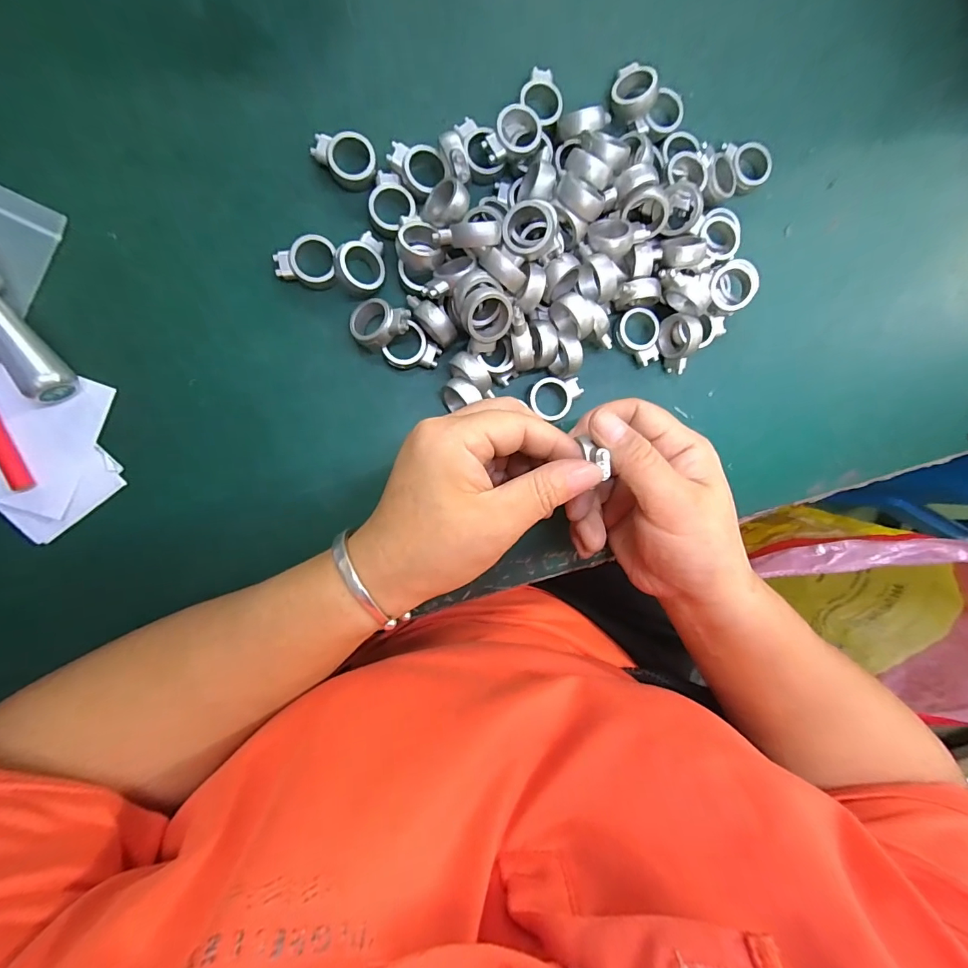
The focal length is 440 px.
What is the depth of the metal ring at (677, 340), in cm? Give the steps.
Opposite edges: (678, 313), (678, 374)
Physical size ≈ 3.7 cm
Apparent size = 374 − 313 = 61 px
Depth = focal length × physical size ÷ apparent size = 440 × 3.7 ÷ 61 = 26.7 cm
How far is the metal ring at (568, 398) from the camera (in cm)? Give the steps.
Opposite edges: (529, 391), (584, 391)
Physical size ≈ 3.3 cm
Apparent size = 584 − 529 = 55 px
Depth = focal length × physical size ÷ apparent size = 440 × 3.3 ÷ 55 = 26.4 cm
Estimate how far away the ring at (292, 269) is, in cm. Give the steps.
Opposite edges: (273, 255), (335, 255)
Physical size ≈ 3.4 cm
Apparent size = 335 − 273 = 62 px
Depth = focal length × physical size ÷ apparent size = 440 × 3.4 ÷ 62 = 24.1 cm
